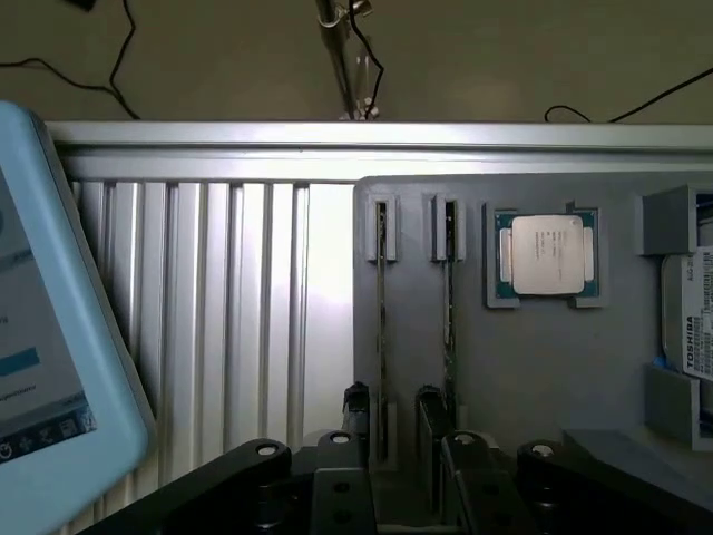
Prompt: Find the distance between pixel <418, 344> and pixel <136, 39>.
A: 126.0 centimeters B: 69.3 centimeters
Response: A

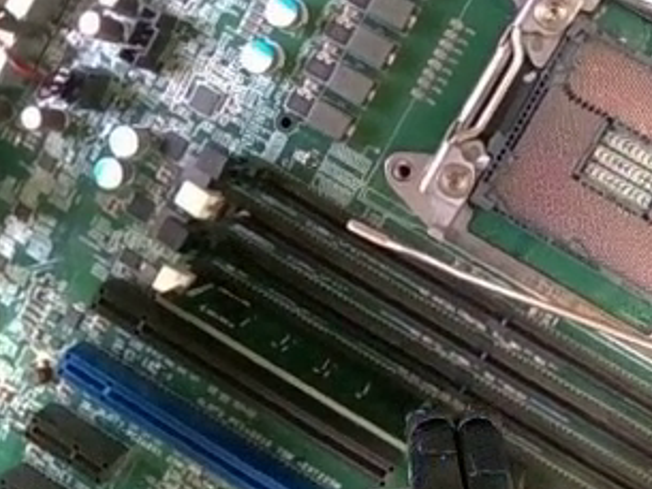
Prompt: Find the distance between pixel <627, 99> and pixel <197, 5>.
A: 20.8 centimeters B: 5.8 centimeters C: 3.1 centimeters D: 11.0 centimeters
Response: D

